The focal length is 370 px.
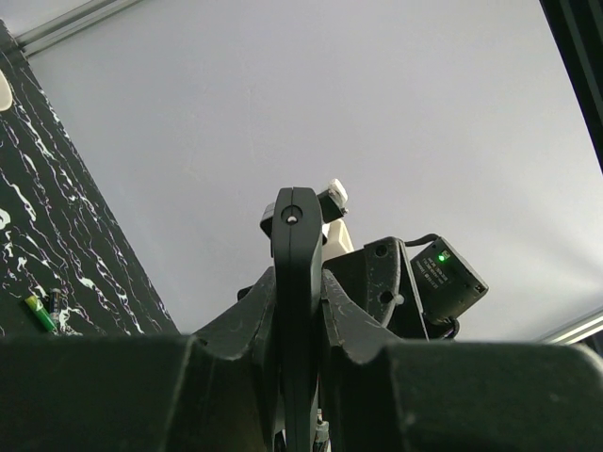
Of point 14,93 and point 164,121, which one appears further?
point 164,121

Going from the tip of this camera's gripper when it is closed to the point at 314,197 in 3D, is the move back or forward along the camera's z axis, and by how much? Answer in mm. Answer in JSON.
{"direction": "back", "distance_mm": 43}

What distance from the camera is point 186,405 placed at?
37 millimetres

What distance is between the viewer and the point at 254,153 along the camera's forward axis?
0.748 m

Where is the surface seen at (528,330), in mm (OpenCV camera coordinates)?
(511, 228, 825)

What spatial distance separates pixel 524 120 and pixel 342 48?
40.6 centimetres

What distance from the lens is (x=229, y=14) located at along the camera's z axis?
0.714 metres

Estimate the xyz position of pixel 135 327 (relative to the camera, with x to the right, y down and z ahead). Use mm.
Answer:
(-262, 153, 570)

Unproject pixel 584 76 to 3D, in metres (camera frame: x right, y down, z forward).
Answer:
(1.502, -0.815, 1.937)

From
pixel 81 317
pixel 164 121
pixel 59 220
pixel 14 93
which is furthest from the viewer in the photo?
pixel 164 121

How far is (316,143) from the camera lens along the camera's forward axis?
751 mm

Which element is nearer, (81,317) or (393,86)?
(81,317)

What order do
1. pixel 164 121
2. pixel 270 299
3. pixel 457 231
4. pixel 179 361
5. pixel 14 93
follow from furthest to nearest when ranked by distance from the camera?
pixel 457 231, pixel 164 121, pixel 14 93, pixel 270 299, pixel 179 361

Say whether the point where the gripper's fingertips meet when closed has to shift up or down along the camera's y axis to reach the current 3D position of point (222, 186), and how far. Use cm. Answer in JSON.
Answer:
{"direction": "up", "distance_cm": 10.6}

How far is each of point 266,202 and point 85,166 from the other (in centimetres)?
36.7

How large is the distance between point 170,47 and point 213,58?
86 mm

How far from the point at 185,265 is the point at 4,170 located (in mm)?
366

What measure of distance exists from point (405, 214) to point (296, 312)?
71.3cm

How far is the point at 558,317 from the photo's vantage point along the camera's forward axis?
0.825 m

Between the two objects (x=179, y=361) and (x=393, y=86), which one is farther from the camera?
(x=393, y=86)

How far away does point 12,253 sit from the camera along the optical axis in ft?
1.334

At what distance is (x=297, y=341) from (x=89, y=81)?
0.807 m

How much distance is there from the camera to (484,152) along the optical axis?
30.14 inches

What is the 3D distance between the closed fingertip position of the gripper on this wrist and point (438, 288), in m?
0.179

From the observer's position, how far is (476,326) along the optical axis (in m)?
0.817

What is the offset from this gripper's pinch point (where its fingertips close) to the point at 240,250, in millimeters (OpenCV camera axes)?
(-128, 26, 619)

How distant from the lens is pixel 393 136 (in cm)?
75.5
